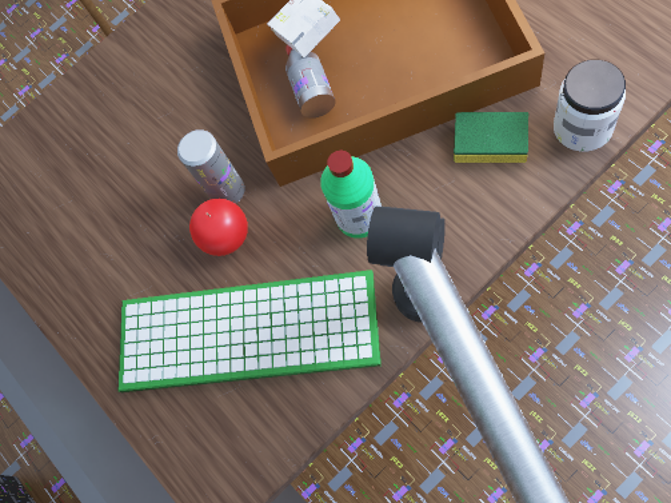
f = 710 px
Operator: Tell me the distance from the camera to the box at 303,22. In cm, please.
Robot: Approximately 103.8 cm.
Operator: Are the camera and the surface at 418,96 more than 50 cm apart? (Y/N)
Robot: Y.
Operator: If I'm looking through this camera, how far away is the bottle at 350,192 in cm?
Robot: Approximately 88.1 cm.
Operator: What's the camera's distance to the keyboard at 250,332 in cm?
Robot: Approximately 95.2 cm.
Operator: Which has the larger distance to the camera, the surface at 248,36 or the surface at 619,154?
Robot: The surface at 248,36.
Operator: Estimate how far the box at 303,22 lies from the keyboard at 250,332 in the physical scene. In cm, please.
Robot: Approximately 45.1 cm.
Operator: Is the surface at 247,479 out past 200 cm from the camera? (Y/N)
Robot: N.
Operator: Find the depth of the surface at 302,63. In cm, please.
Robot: Approximately 104.8 cm.
